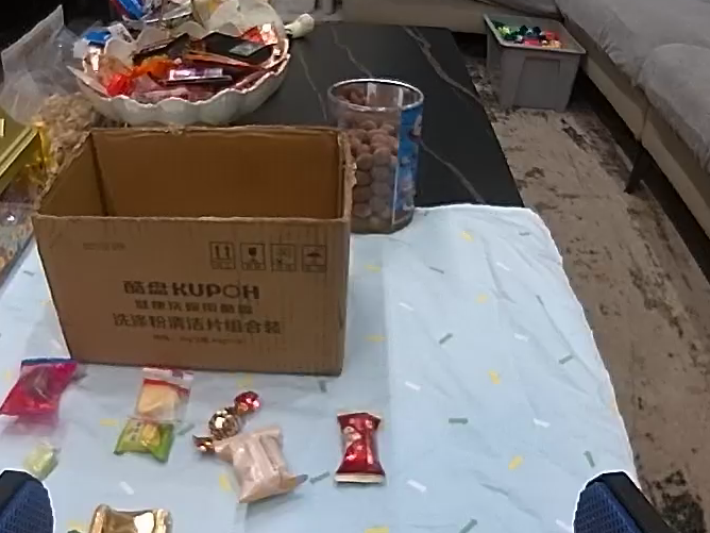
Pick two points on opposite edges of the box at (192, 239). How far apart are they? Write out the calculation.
Real size ≈ 21.1 cm
Opposite edges: (188, 370), (197, 128)
Size in the image = √((197 − 188)² + (370 − 128)²) = 242 px
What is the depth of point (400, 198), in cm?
67.4
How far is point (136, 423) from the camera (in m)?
0.48
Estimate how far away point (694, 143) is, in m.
1.09
